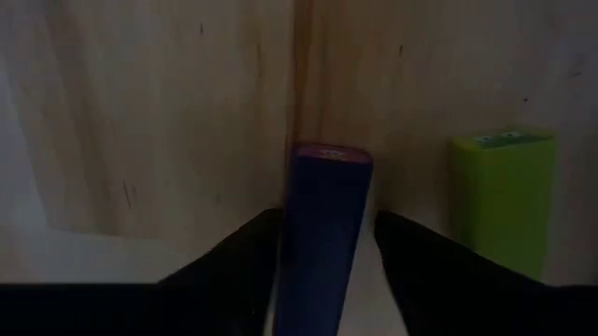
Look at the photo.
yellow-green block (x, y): (502,196)
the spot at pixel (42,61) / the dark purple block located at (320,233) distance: 10.4 centimeters
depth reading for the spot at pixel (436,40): 8.5 centimeters
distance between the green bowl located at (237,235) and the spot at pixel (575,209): green bowl not visible
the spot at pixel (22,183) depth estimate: 11.0 centimeters
